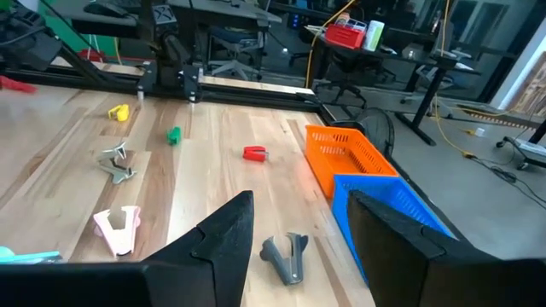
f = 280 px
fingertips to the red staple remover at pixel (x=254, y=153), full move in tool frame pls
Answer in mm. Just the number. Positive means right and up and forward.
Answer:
-53, -111, 353
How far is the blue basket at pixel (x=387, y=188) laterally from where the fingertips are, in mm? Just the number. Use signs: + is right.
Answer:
154
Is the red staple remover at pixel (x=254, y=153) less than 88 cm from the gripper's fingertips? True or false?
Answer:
True
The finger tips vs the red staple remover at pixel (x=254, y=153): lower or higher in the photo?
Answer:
Lower
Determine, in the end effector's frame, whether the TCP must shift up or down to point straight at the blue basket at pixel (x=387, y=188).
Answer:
down
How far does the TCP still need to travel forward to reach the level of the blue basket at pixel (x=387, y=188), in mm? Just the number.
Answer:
278
